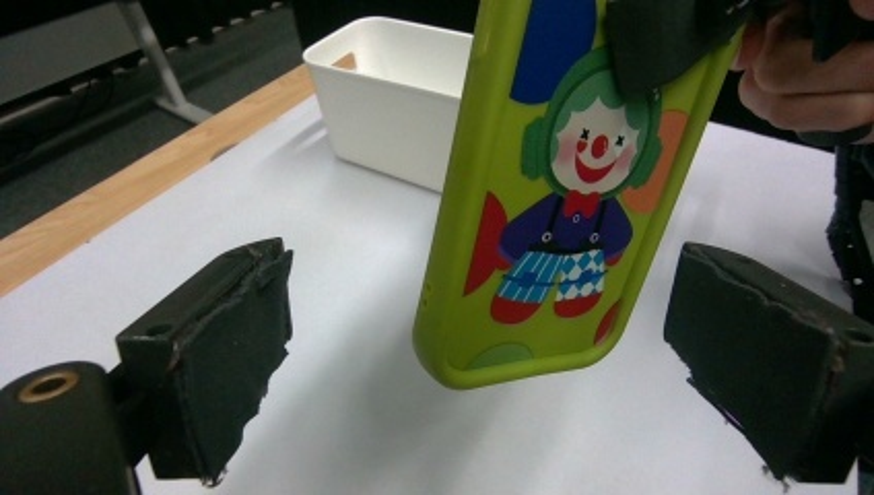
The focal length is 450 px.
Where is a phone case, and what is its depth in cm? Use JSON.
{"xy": [572, 157], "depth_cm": 11.0}
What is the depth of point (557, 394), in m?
0.252
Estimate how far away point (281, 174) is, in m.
0.396
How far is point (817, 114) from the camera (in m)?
0.161
